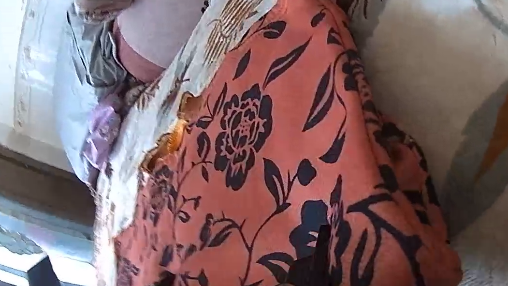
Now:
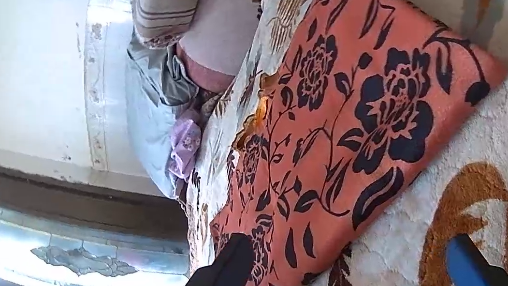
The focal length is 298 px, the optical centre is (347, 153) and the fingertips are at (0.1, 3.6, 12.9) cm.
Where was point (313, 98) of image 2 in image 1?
[232, 171]
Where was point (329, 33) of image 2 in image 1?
[266, 91]
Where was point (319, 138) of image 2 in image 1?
[234, 238]
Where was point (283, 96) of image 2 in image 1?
[200, 143]
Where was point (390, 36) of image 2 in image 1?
[343, 154]
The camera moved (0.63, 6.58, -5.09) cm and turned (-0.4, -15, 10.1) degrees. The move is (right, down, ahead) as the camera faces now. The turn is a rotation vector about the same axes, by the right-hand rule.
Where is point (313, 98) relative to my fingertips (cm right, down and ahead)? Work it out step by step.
Same point in image 1: (232, 171)
Lens distortion: small
Without the rotation = (232, 171) rotated by (0.4, 15, -10.1) degrees = (319, 180)
Shift in y = 180 - 98 = 82 px
Pixels from centre = 180 - 153 = 27 px
Depth = (focal length * move down - pixels from centre * move ahead) / shift = (298 * 6.58 - 27 * (-5.09)) / 82 = (1960.84 - (-137.43)) / 82 = 2098.27 / 82 = 25.6 cm
Right of the camera = (x - centre x) * depth / focal length = (313 - 347) * 25.6 / 298 = -2.9 cm
Down from the camera = (y - centre y) * depth / focal length = (98 - 153) * 25.6 / 298 = -4.7 cm
From the fingertips = (right, down, depth) - fingertips = (-2.9, -4.7, 25.6) - (0.1, 3.6, 12.9) = (-3.0, -8.3, 12.7) cm
Between the fingers? no
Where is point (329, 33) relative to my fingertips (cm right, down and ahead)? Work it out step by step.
Same point in image 1: (266, 91)
Lens distortion: too large to triangulate
Estimated depth: about 24.2 cm
Right of the camera: about -1.6 cm
Down from the camera: about -10.3 cm
From the fingertips = (right, down, depth) - fingertips = (-1.6, -10.3, 24.2) - (0.1, 3.6, 12.9) = (-1.7, -13.9, 11.3) cm
Between the fingers? no
